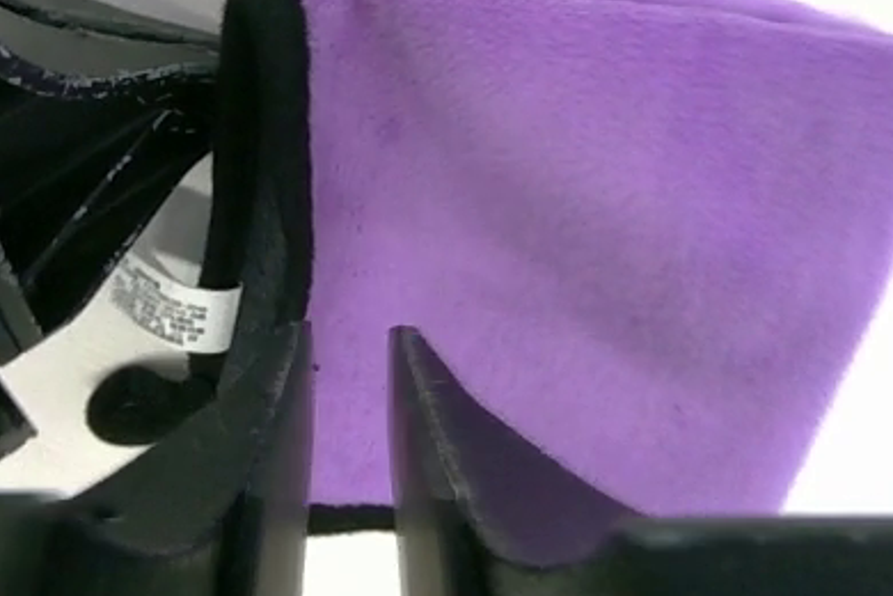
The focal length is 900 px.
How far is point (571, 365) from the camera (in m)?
0.221
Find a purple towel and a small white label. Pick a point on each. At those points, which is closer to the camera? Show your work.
Purple towel: pixel (630, 184), depth ≈ 19.2 cm
Small white label: pixel (193, 317), depth ≈ 22.8 cm
Depths: 19.2 < 22.8
Closer: purple towel
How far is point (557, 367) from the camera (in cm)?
22.2
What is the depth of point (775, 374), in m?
0.215
